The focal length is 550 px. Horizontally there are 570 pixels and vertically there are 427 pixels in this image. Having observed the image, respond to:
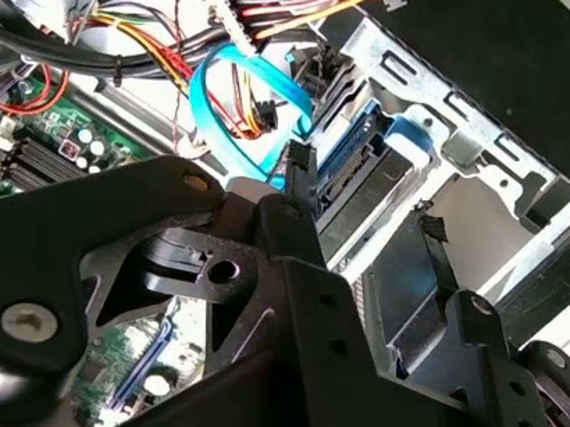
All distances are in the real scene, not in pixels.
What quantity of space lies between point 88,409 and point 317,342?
16.88 inches

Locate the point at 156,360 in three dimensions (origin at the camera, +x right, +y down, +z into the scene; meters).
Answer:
(-0.098, 0.113, 0.421)

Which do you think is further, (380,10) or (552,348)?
(380,10)

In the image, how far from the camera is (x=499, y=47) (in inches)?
6.23

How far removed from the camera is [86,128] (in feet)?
1.136

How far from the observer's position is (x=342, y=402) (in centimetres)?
7.0

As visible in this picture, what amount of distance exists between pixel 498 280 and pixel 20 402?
0.171 m

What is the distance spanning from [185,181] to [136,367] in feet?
1.145

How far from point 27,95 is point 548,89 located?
0.972 feet

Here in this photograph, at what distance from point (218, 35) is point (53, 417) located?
0.230 meters

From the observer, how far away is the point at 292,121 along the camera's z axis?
1.054 feet

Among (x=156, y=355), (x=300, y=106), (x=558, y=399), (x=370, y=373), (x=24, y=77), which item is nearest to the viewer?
(x=370, y=373)

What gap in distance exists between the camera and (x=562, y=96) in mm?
162

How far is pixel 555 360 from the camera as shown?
4.37 inches

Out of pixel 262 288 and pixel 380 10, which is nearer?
pixel 262 288

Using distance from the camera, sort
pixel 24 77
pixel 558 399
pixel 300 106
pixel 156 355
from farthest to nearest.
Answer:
pixel 156 355 → pixel 24 77 → pixel 300 106 → pixel 558 399

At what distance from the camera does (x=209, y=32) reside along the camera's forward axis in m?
0.274

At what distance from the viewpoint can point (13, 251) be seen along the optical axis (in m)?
0.075

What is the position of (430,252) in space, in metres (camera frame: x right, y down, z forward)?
(0.036, 0.010, 0.136)

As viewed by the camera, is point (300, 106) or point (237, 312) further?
point (300, 106)

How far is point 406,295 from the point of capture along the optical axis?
0.434 ft

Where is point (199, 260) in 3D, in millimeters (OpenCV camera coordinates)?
(-16, 9, 105)

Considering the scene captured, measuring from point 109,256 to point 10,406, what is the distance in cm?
2.8
